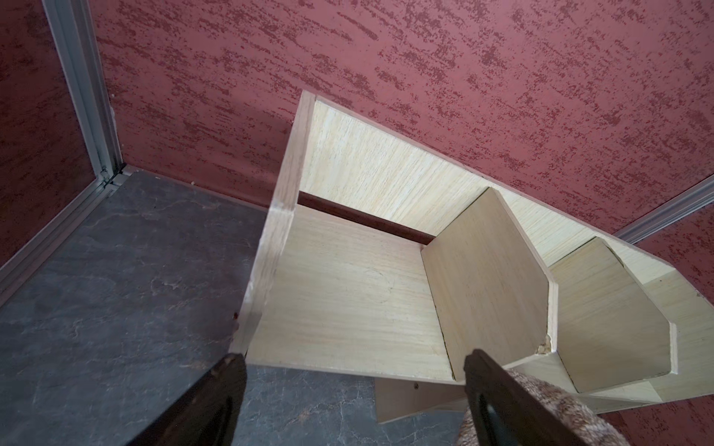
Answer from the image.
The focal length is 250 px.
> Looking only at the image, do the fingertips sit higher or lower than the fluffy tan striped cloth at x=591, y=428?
higher
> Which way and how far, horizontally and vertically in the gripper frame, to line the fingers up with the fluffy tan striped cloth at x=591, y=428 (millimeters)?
right: 179 mm / down: 128 mm
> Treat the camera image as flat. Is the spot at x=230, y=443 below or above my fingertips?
below
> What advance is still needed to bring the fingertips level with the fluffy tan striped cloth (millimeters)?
40 mm
